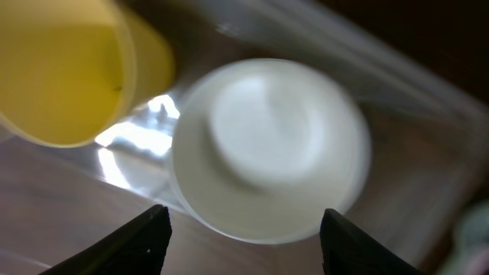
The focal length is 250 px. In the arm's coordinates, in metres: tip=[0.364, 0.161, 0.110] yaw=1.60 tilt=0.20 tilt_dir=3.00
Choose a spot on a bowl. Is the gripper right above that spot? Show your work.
Bowl: at (267, 149)
Where the gripper would land: (237, 143)
Offset right in the image ~ 0.026 m
Offset up in the image ~ -0.005 m
Image right, in the arm's axes = (cos(yaw), sin(yaw)) = (cos(1.60), sin(1.60)) = (-0.029, 1.000)
Image up, in the arm's axes = (-sin(yaw), cos(yaw)) = (-1.000, -0.029)
Move = offset right * image right + offset up * image up = 0.026 * (-0.029, 1.000) + (-0.005) * (-1.000, -0.029) = (0.004, 0.026) m
Target = tip + move = (0.364, 0.161) + (0.004, 0.026) = (0.368, 0.187) m
Length of the move = sqrt(0.004**2 + 0.026**2) = 0.026 m
Lined up (within 0.02 m)? 0.026 >= 0.02, so no
